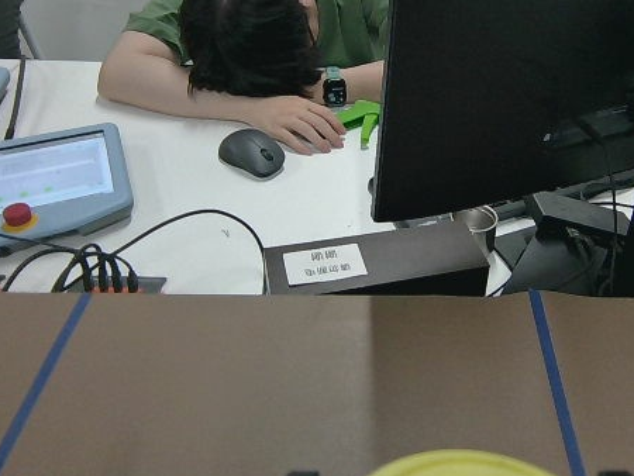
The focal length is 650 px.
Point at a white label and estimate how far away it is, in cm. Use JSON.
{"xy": [320, 265], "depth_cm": 66.9}
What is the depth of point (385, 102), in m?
0.55
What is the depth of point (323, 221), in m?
0.84
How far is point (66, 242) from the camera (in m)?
0.77
